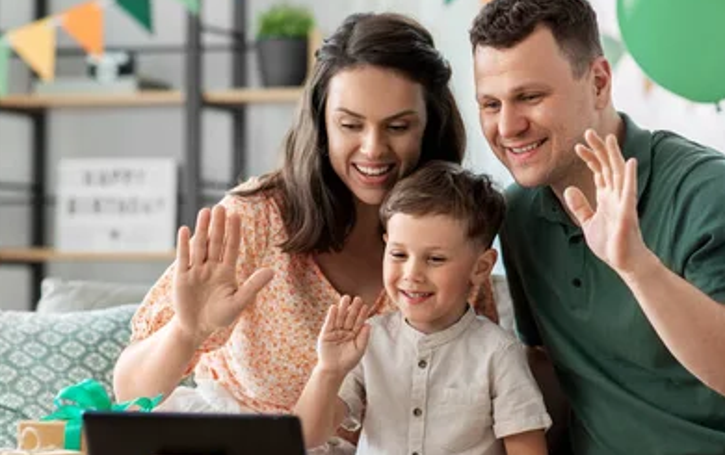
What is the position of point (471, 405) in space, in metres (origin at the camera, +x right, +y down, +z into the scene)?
(0.15, 0.25, 2.15)

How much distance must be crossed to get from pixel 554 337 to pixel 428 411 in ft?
0.72

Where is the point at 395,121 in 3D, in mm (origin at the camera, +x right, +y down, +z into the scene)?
(48, -157, 2276)

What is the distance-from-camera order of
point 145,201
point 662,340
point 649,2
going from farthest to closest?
point 145,201 > point 649,2 > point 662,340

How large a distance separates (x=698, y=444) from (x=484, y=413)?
11.8 inches

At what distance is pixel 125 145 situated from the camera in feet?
15.8

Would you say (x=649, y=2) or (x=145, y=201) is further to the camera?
(x=145, y=201)

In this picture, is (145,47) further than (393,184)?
Yes

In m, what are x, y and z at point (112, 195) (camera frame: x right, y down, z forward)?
(-0.74, -0.09, 4.55)

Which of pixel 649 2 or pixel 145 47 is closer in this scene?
pixel 649 2

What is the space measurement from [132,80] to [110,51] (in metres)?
0.32

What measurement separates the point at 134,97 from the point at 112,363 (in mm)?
1890

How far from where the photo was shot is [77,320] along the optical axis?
2779mm

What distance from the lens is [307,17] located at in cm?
433

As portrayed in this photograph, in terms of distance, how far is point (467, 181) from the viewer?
2197mm

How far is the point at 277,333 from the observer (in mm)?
2329

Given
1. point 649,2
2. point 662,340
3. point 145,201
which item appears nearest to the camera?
point 662,340

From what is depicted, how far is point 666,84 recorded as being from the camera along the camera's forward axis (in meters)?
3.23

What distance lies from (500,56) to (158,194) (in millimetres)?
2454

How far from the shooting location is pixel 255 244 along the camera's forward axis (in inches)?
92.9

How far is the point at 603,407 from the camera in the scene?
2.15 m

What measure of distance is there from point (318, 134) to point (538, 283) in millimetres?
412

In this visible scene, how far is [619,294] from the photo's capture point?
2.12m
